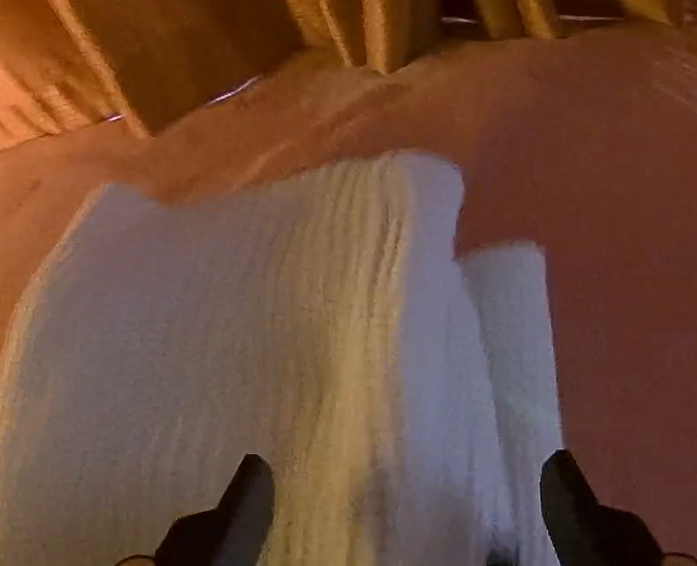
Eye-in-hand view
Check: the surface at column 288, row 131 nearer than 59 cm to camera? yes
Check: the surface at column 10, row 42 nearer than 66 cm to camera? yes
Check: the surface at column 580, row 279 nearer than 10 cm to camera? no
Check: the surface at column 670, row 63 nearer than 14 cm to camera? no
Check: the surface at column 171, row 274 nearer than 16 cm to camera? no
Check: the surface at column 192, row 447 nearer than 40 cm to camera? yes
